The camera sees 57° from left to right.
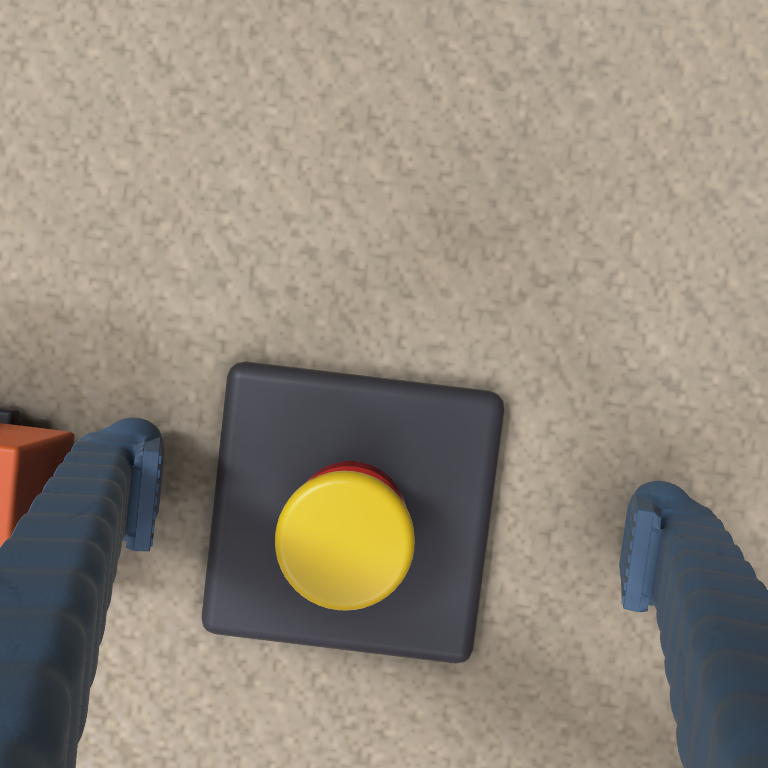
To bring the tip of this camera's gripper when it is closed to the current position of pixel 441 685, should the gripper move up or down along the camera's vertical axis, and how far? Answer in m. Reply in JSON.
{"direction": "down", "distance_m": 0.083}

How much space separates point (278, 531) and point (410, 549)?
0.161ft

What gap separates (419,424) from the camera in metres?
0.30

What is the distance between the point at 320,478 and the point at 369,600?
0.05 metres

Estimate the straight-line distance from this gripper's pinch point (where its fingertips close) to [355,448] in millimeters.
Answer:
28

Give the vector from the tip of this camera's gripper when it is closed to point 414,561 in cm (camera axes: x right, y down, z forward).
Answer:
(0.9, 2.4, 0.1)

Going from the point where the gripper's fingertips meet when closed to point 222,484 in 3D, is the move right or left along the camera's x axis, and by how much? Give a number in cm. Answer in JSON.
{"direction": "left", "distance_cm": 7.2}

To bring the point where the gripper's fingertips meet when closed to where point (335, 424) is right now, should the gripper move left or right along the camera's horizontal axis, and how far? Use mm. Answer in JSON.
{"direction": "left", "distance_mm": 24}

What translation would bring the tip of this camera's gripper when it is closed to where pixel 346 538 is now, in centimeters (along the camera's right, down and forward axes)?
(-1.7, 0.6, -4.0)

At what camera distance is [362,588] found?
260 mm

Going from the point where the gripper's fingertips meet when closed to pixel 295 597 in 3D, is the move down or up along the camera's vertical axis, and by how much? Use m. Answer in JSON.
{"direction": "down", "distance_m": 0.040}

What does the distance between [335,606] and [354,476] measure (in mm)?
49

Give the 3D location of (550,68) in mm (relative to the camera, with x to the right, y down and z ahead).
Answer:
(70, -133, 298)

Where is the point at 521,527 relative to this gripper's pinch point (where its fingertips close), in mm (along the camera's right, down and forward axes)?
(57, 12, 11)

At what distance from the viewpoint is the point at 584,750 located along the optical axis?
315mm

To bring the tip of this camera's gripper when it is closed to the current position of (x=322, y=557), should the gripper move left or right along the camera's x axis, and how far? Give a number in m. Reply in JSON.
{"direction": "left", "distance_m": 0.026}

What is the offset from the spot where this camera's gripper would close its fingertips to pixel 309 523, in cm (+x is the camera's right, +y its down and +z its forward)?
(-3.1, 0.0, -4.0)

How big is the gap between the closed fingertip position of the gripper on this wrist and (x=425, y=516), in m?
0.01

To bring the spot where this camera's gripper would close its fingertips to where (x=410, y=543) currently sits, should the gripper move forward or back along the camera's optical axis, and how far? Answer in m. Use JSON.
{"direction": "back", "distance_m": 0.039}

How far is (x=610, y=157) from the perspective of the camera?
0.30 metres
